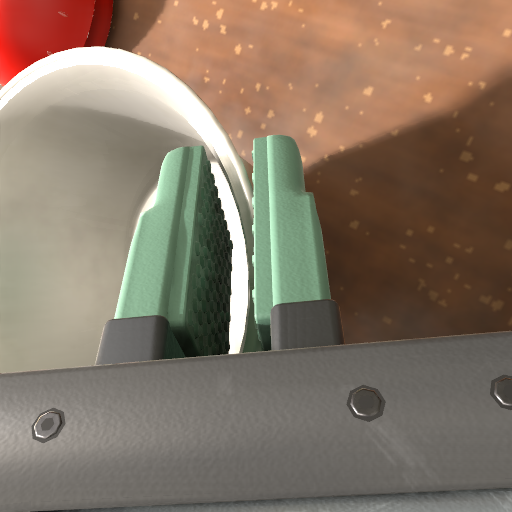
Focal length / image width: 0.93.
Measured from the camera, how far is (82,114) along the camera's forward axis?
16.4cm

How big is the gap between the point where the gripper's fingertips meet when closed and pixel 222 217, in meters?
0.007

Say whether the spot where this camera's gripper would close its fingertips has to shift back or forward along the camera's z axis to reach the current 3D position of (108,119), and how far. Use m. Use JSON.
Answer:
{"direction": "forward", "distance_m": 0.039}

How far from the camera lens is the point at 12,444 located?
0.214ft

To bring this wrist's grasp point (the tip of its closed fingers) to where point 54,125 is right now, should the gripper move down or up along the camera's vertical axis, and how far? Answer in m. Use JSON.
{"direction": "up", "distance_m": 0.030}

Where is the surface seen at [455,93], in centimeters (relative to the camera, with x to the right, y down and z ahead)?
(8.3, -6.7, 19.9)

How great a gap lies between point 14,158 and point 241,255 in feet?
0.302

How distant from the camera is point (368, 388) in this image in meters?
0.063

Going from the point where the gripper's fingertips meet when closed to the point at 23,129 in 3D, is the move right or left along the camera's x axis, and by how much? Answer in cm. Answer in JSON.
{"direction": "left", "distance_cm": 7.6}

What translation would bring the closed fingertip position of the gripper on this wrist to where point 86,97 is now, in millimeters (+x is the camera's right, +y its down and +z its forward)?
(-51, -35, 24)

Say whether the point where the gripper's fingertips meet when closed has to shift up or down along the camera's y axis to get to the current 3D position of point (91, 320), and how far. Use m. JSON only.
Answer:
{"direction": "down", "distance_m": 0.044}

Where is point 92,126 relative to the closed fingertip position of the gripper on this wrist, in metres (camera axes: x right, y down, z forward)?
(-0.055, -0.031, 0.042)

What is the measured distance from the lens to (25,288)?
0.191 m

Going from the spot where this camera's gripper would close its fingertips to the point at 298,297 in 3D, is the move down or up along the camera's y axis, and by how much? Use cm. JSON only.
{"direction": "down", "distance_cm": 2.3}

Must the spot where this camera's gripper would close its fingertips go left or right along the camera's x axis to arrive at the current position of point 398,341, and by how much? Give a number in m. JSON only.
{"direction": "right", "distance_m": 0.024}

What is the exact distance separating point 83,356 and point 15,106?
0.322 feet

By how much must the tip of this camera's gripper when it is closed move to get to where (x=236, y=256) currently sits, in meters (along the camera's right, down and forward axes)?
(-0.004, 0.016, 0.071)

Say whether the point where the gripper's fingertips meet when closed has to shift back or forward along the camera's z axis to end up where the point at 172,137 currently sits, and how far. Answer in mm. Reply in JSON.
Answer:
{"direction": "forward", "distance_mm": 53}

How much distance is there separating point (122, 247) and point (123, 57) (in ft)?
0.365

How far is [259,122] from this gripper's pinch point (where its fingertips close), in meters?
0.123
